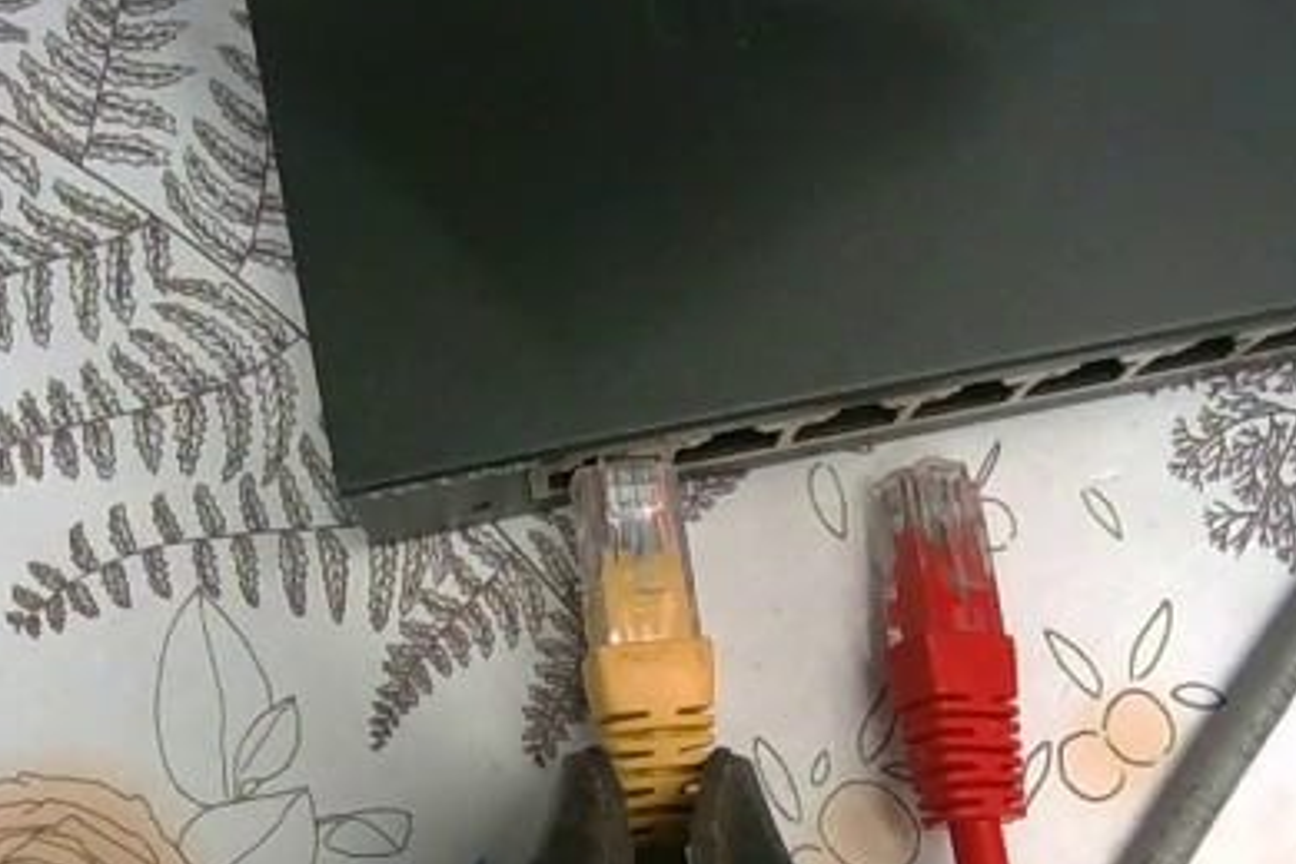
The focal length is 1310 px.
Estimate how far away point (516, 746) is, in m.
0.157
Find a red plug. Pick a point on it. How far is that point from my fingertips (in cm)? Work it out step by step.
Where the fingertips would meet: pixel (670, 791), depth: about 14.9 cm
Red plug: pixel (952, 649), depth: about 15.0 cm
Forward = object depth - fingertip depth = 15.0 - 14.9 = 0.1 cm
Right of the fingertips: about 3.2 cm
Down from the fingertips: about -1.6 cm
Straight-line distance = sqrt(forward^2 + right^2 + down^2) = sqrt(0.1^2 + 3.2^2 + (-1.6)^2) = 3.6 cm
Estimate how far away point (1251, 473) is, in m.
0.170
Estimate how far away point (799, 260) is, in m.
0.143
